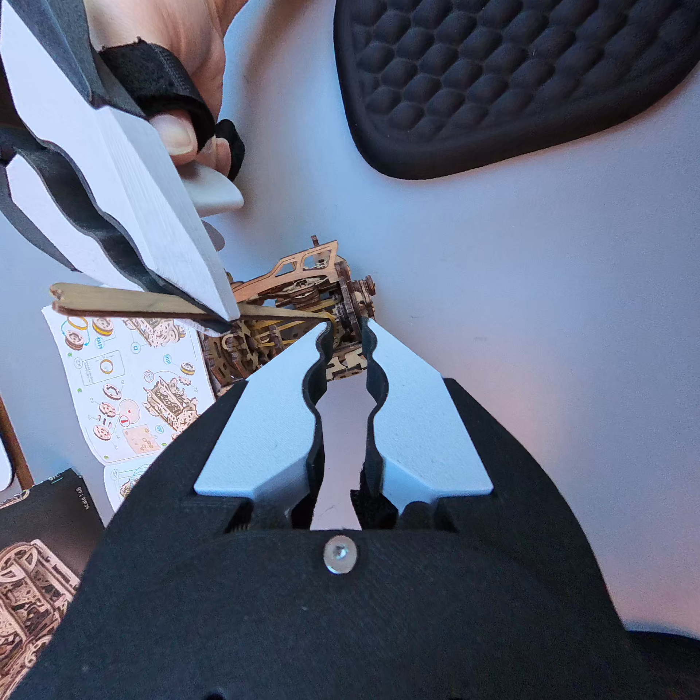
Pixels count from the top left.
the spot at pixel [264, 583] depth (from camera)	0.047 meters
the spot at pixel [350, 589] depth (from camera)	0.046 meters
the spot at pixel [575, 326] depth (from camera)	0.184 meters
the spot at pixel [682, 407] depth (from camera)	0.181 meters
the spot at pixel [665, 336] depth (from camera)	0.176 meters
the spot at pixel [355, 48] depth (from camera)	0.166 meters
